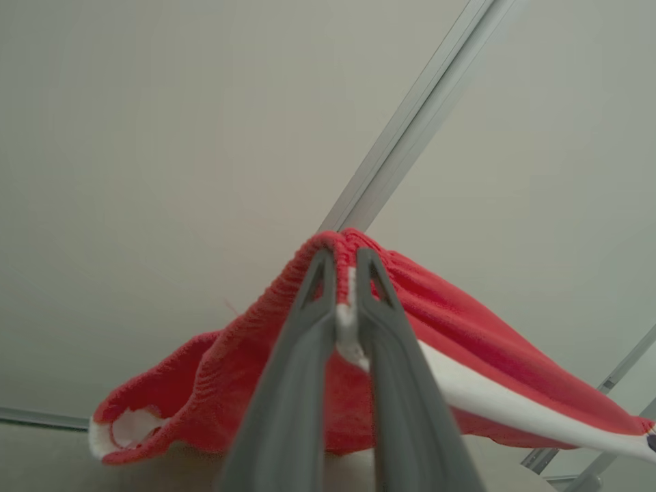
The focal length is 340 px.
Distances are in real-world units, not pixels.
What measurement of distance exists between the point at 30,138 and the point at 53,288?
0.542ft

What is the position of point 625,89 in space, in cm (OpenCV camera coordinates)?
(48.4, -25.6, 48.5)

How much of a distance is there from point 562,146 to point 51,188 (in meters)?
0.677

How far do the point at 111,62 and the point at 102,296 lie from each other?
0.255m

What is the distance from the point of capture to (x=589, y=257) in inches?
24.62

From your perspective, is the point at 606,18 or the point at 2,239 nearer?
the point at 2,239

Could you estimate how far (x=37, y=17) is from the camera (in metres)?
0.288

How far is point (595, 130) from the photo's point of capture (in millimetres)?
502

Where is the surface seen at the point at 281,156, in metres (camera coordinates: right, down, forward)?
(-0.055, -0.105, 0.394)

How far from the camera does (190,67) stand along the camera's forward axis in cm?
33.4

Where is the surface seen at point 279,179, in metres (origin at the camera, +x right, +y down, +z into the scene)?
(-0.058, -0.080, 0.405)

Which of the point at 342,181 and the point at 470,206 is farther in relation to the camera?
the point at 470,206

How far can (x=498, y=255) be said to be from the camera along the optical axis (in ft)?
1.818

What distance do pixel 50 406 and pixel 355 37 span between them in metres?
0.593

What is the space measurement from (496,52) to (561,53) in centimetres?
11.3

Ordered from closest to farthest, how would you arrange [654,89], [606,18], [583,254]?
[606,18] < [654,89] < [583,254]

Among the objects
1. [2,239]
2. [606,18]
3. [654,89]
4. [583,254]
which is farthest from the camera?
[583,254]

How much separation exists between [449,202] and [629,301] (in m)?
0.624

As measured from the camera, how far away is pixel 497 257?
557 mm

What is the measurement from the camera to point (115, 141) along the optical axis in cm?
34.4

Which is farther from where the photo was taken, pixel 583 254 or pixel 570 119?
pixel 583 254

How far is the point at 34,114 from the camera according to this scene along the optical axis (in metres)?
0.317

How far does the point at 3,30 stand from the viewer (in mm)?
285
